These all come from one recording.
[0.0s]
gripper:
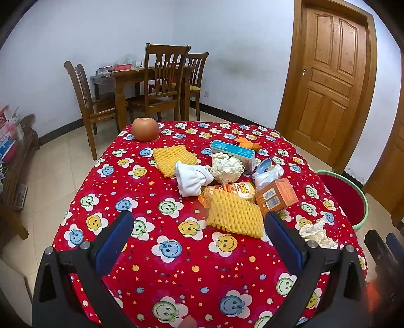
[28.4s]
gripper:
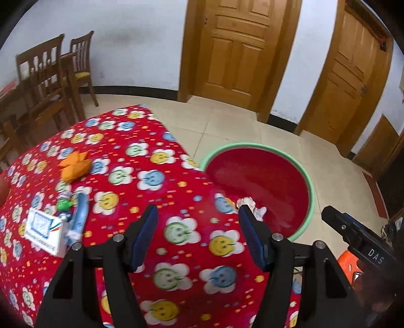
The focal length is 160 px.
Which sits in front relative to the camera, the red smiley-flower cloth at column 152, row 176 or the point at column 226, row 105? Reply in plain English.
The red smiley-flower cloth at column 152, row 176 is nearer.

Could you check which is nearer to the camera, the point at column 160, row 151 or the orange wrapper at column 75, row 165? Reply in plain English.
Going with the orange wrapper at column 75, row 165.

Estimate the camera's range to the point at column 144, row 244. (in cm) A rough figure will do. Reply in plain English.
It's roughly 8 centimetres from the lens.

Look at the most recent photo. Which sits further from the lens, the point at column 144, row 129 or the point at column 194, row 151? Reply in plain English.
Looks like the point at column 194, row 151.

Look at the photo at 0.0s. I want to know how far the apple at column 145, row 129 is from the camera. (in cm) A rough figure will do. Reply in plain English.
The camera is 38 centimetres from the apple at column 145, row 129.

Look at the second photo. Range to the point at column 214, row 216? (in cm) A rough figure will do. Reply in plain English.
Depth: 19 centimetres.

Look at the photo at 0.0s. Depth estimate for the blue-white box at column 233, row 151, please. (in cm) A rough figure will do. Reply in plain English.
Its depth is about 28 centimetres.

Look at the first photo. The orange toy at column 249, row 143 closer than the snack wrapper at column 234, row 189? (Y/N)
N

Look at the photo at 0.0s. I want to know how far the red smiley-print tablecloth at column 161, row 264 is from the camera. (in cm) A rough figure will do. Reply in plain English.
It's 16 centimetres away.

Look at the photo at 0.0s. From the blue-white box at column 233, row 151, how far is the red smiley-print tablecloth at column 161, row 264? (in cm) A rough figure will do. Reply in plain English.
Just about 22 centimetres.

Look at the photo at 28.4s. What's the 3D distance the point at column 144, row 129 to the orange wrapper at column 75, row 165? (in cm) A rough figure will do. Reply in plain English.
~16 centimetres

